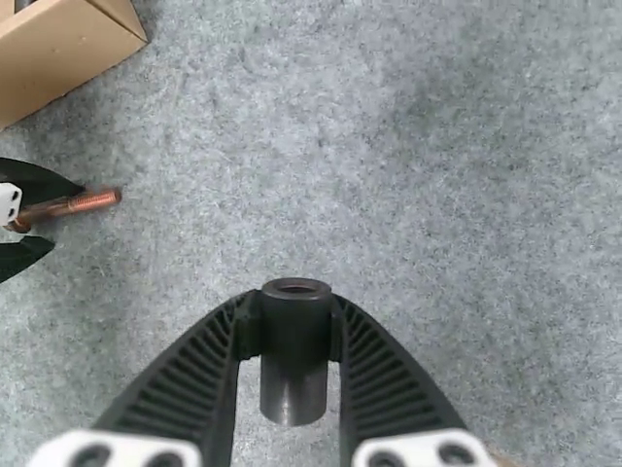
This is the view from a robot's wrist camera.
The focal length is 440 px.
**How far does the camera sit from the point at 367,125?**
254 mm

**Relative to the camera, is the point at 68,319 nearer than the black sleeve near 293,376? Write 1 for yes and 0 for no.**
0

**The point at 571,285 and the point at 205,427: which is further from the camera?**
The point at 571,285

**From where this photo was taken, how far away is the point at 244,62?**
265 mm

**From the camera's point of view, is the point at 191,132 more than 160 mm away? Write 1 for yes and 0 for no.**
1

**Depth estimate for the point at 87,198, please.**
271 mm

